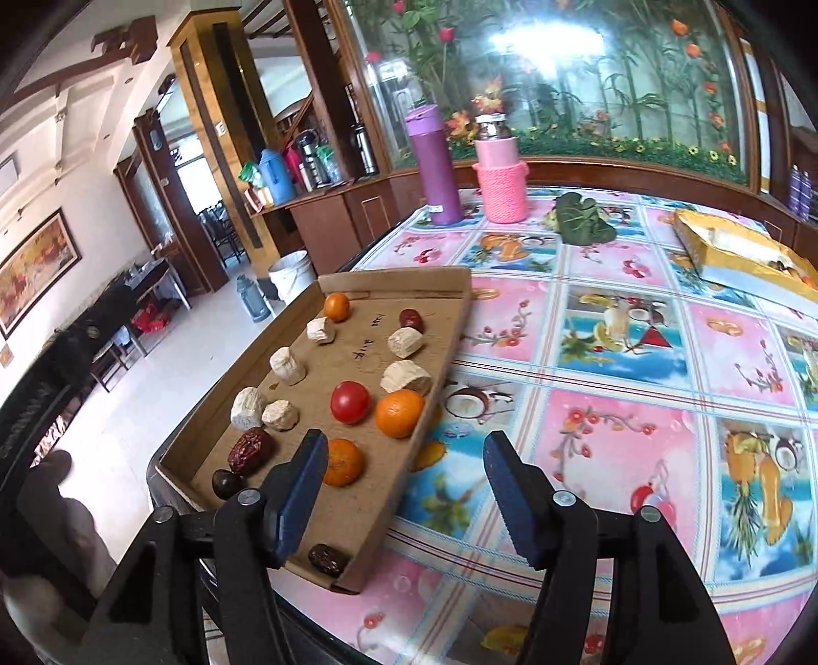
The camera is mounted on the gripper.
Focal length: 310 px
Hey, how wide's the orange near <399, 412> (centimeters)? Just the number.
3
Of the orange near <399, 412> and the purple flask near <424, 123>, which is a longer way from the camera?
purple flask
